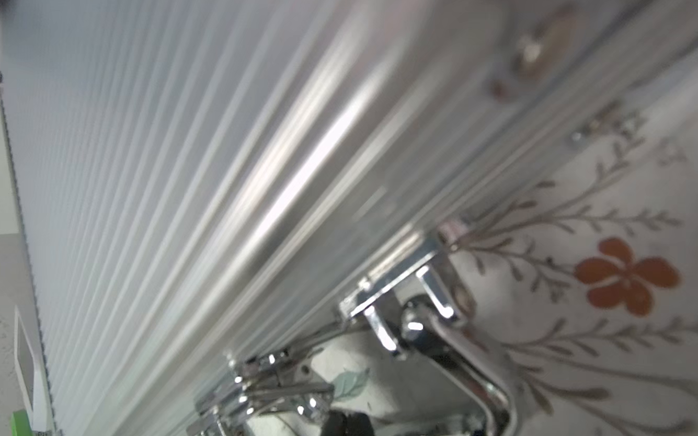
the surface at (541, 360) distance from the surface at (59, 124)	6 in
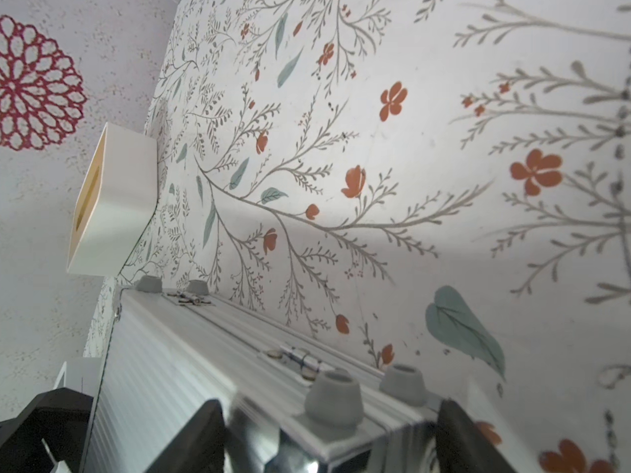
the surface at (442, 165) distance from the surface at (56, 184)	26 in
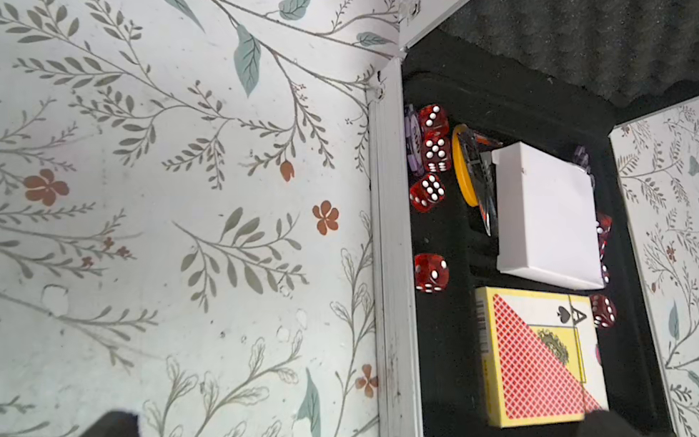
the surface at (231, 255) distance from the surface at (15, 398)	4 in
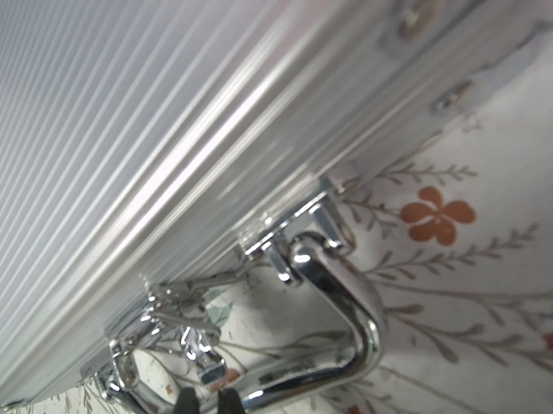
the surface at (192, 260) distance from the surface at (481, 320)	3 in
